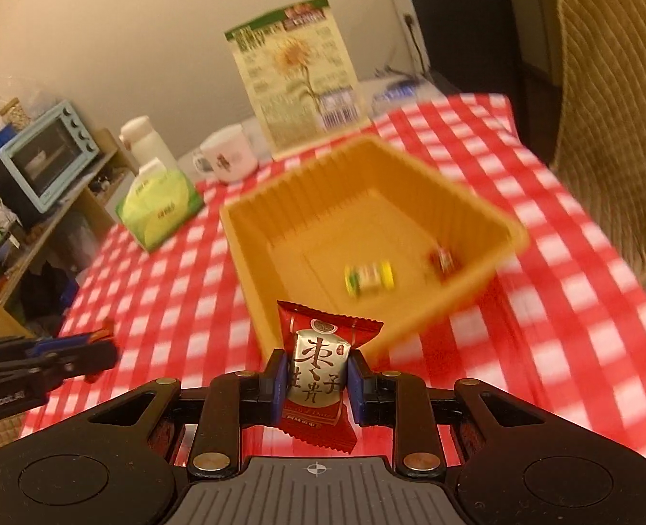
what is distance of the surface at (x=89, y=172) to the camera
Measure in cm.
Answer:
Roughly 115.8 centimetres.
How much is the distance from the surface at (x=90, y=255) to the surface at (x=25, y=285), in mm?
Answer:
It's about 304 millimetres.
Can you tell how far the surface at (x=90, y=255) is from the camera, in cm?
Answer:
It's about 120.0 centimetres away.
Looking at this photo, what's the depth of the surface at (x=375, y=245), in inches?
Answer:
That's 15.2 inches.
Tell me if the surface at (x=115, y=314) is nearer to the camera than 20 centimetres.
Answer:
No
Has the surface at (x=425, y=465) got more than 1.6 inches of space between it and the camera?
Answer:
Yes
